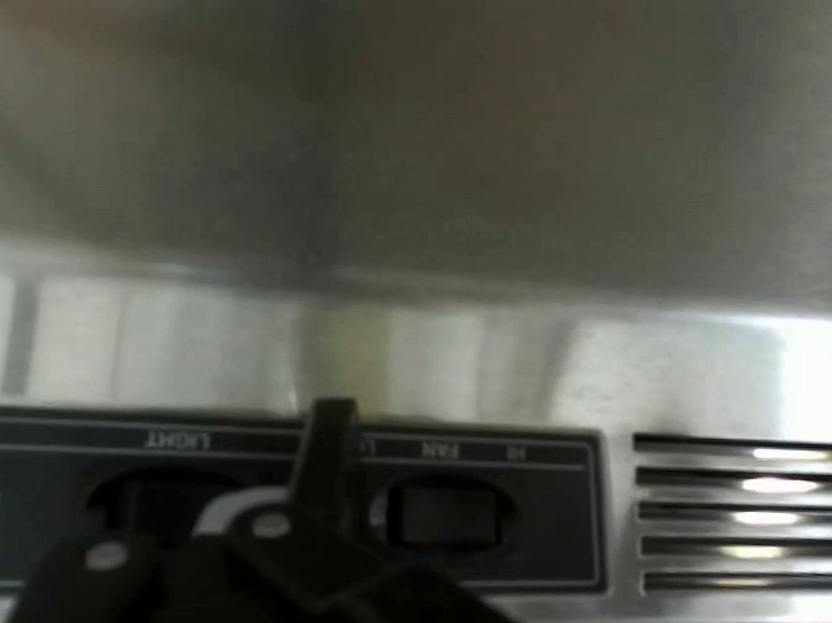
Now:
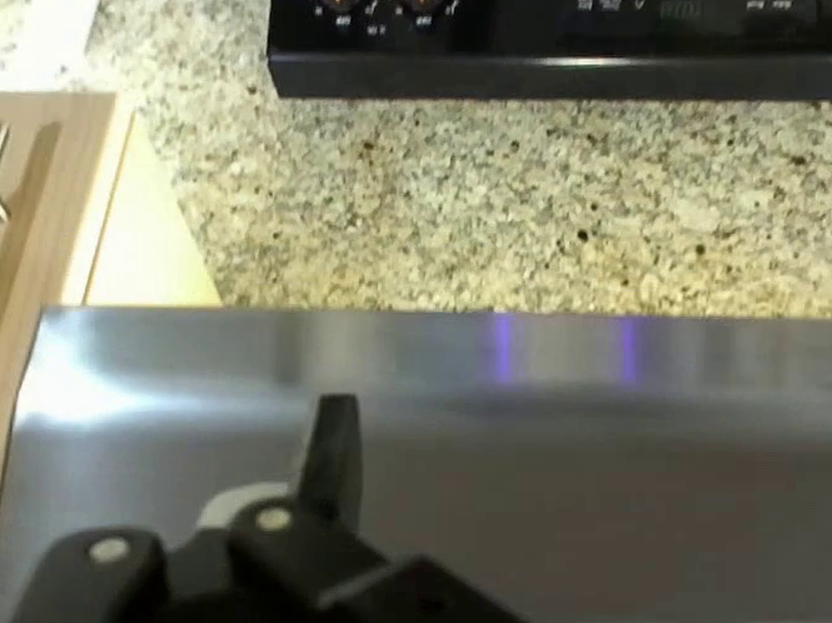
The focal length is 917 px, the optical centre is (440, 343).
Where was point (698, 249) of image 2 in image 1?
out of view
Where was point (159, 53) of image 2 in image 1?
out of view
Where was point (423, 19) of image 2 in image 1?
out of view
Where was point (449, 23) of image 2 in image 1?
out of view
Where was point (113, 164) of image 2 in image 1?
out of view
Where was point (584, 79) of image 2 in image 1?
out of view
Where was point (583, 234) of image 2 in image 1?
out of view
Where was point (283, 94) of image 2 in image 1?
out of view
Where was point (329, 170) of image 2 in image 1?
out of view
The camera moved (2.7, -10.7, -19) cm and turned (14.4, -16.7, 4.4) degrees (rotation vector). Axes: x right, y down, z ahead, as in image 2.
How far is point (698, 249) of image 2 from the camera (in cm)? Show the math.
Same point in image 1: out of view, so can't triangulate
Estimated depth: about 82.7 cm
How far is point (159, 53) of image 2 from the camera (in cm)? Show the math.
Same point in image 1: out of view, so can't triangulate
Estimated depth: about 94.2 cm
